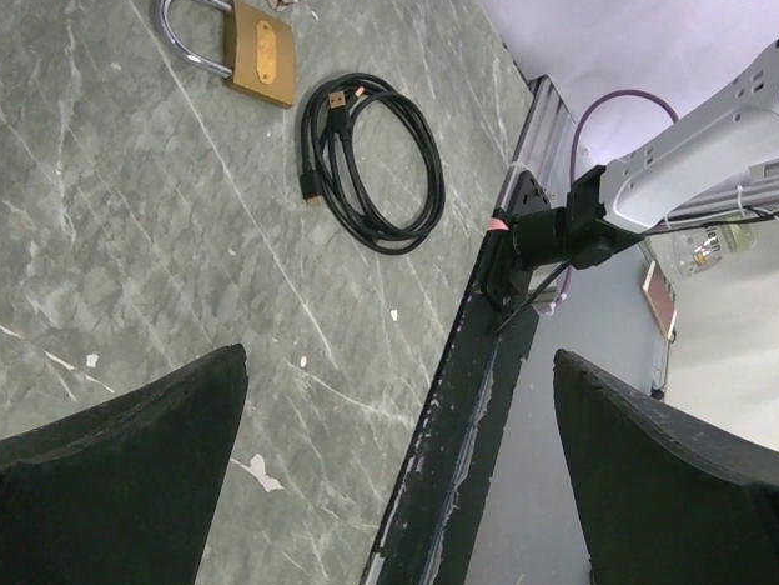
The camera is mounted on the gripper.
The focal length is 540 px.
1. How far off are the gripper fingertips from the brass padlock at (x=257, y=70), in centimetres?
31.5
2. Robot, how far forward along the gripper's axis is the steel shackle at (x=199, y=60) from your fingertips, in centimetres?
27.1
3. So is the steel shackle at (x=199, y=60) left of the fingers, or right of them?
left
